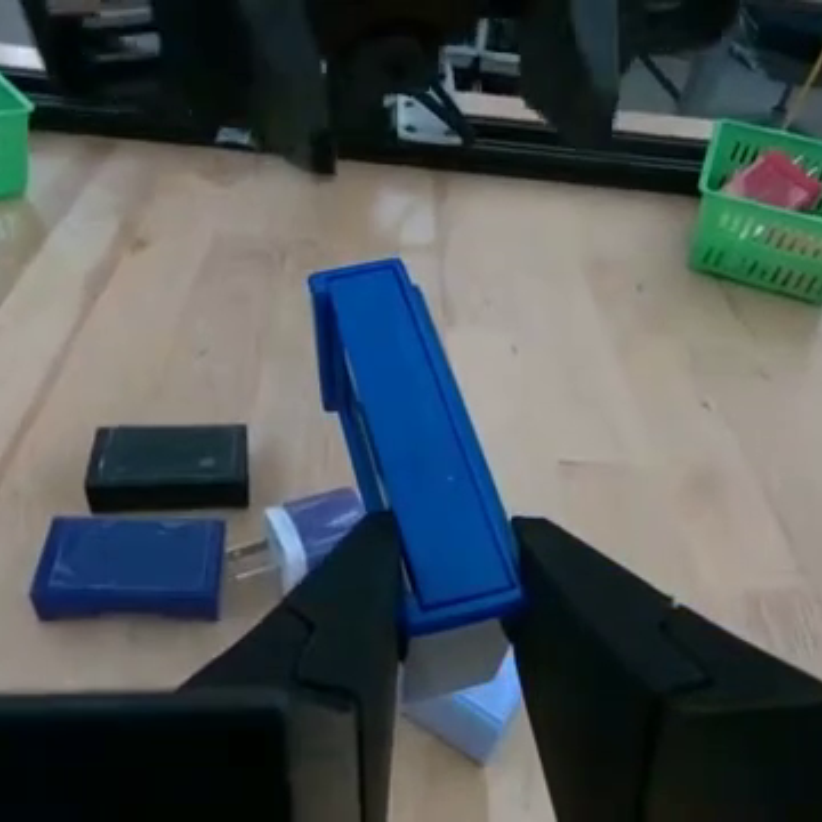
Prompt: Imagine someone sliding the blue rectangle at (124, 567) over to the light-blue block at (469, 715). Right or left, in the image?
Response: Right

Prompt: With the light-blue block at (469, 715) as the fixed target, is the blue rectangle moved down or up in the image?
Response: Down

